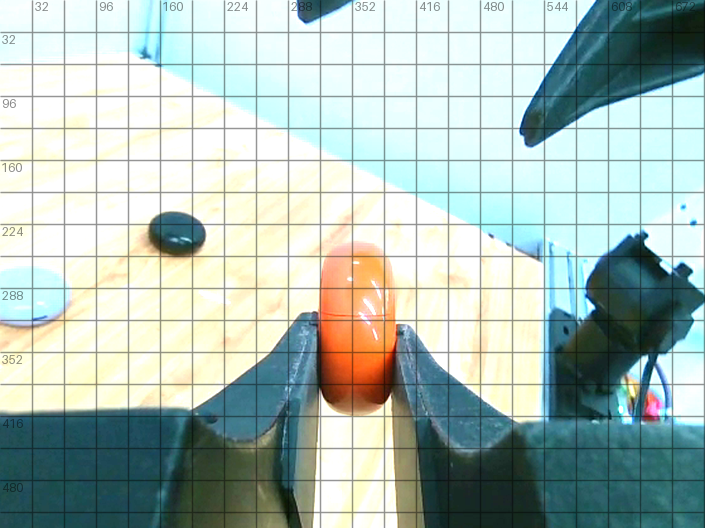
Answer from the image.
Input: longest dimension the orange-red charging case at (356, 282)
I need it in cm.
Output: about 4.5 centimeters
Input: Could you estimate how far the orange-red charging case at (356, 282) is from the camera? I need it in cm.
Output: about 12.4 centimeters
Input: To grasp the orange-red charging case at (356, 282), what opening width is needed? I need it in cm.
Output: about 1.9 centimeters
